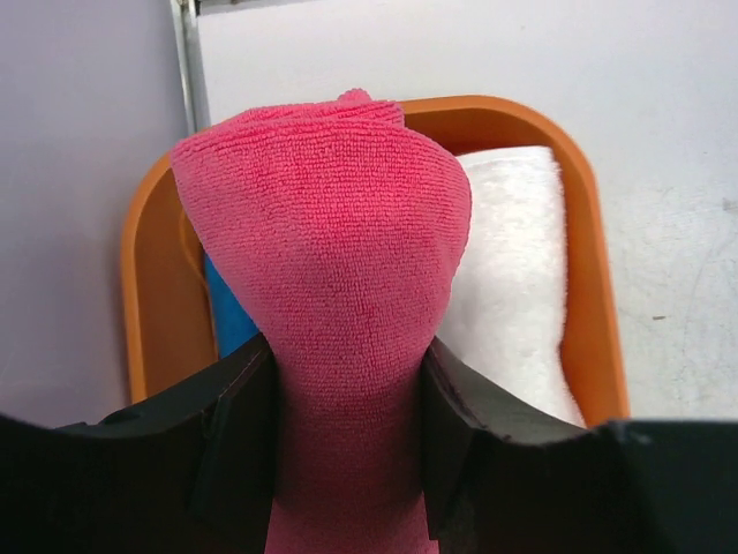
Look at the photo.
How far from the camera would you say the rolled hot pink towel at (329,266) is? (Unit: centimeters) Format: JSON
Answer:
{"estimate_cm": 9.8}
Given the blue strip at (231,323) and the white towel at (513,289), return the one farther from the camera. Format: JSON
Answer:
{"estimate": "blue strip"}
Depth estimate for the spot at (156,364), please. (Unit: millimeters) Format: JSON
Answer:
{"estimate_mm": 257}
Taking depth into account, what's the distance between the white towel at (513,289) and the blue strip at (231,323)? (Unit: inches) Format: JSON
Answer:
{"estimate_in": 7.7}
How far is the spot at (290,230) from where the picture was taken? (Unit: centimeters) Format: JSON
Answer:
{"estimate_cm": 9.8}
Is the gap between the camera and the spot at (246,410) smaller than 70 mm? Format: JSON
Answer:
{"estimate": false}
